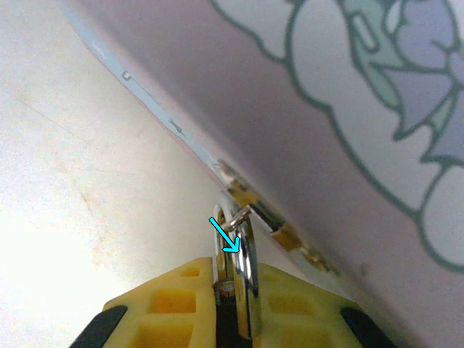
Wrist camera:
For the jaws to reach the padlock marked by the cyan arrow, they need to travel 0 mm to the right, 25 mm up and 15 mm back.
